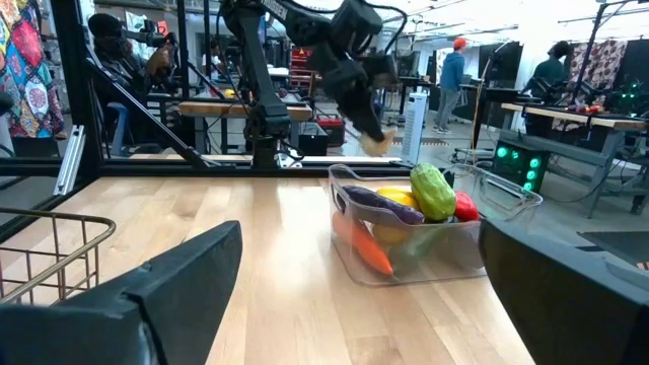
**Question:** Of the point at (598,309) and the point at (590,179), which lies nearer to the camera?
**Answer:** the point at (598,309)

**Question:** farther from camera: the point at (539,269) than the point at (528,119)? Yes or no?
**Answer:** no

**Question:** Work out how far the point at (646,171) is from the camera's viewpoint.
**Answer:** roughly 3.12 m

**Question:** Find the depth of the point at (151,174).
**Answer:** roughly 0.72 m

